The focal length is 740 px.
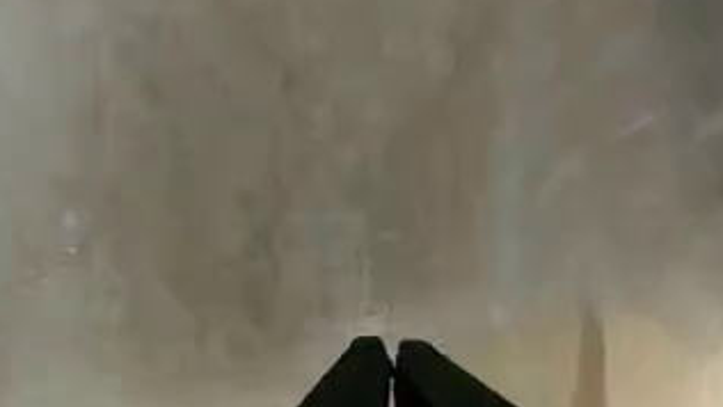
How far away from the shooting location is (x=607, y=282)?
13.7cm

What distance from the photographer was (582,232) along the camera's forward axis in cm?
13.6

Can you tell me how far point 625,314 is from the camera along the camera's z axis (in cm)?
13.8

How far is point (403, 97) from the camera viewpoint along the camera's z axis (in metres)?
0.127

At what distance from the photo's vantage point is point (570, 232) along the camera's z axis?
0.444 feet

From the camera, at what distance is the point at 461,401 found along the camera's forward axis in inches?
3.23

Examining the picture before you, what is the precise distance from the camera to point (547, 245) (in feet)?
0.441
